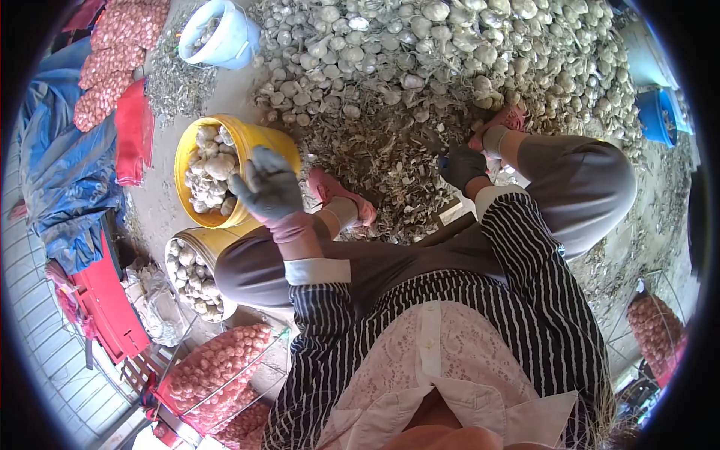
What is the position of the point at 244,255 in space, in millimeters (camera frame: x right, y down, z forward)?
(-211, 62, 399)

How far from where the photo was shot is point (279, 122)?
71.4cm

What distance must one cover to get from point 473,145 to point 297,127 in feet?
1.833

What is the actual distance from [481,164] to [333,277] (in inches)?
15.16

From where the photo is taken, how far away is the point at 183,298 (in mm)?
550

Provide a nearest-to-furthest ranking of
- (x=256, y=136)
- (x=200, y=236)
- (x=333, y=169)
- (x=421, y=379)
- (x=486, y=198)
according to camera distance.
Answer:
(x=421, y=379)
(x=486, y=198)
(x=256, y=136)
(x=200, y=236)
(x=333, y=169)

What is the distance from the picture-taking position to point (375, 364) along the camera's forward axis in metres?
0.223

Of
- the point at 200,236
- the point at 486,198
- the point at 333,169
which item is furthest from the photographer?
the point at 333,169

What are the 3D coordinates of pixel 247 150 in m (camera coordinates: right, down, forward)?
(-0.237, -0.158, 0.449)

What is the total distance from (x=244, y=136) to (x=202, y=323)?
1405 mm

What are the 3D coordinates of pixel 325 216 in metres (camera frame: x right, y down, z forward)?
(-0.080, -0.016, 0.608)

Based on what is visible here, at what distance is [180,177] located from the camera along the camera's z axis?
1.698 feet

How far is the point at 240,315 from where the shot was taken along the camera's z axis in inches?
42.70

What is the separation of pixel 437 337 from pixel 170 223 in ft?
4.649

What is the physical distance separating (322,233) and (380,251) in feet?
0.545

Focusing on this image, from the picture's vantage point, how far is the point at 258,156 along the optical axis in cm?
36.8

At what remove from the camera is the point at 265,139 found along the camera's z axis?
54.0 centimetres

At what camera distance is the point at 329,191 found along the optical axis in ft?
2.184

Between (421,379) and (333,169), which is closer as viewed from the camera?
(421,379)

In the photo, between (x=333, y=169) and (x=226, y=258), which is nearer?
(x=226, y=258)

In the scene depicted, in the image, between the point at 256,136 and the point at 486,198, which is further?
the point at 256,136

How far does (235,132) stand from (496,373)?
0.603 m

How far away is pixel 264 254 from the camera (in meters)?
0.410
